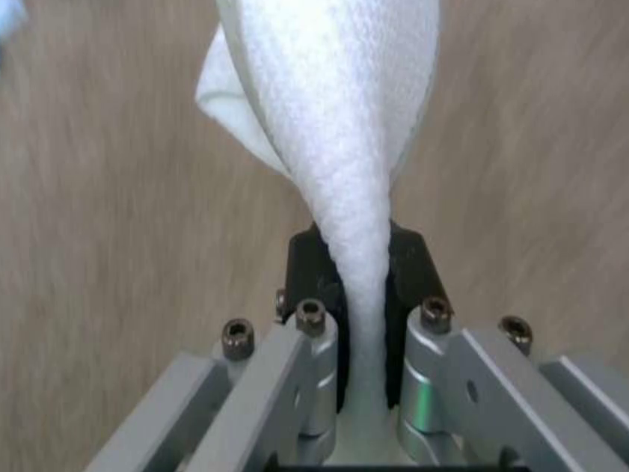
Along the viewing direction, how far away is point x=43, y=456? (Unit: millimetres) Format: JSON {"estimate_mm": 238}
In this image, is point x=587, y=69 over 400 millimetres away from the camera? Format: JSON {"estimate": false}
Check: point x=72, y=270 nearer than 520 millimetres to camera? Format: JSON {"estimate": true}
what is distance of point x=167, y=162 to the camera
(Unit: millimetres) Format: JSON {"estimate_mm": 286}
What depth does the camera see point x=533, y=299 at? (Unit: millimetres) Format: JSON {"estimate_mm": 227}
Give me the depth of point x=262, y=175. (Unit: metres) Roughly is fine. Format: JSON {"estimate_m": 0.27}
